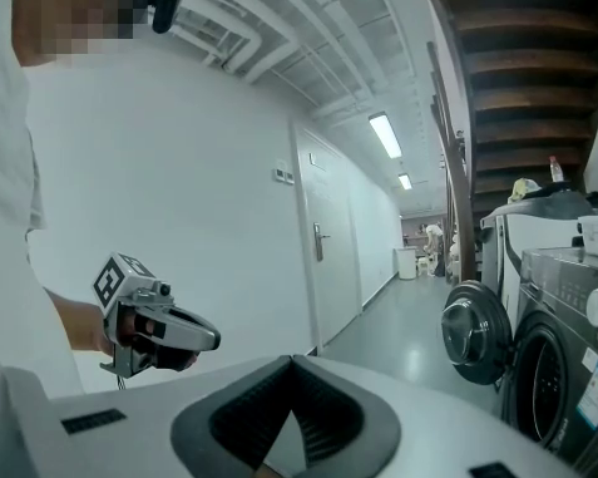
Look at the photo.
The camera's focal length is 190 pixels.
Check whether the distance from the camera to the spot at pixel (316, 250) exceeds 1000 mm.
yep

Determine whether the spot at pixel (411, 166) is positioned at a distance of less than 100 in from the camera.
nope

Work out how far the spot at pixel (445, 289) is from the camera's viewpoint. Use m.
2.884 m

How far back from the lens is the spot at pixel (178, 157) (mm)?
815 mm

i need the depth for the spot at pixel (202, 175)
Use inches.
35.9 in

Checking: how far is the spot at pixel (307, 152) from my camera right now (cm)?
180.9 cm

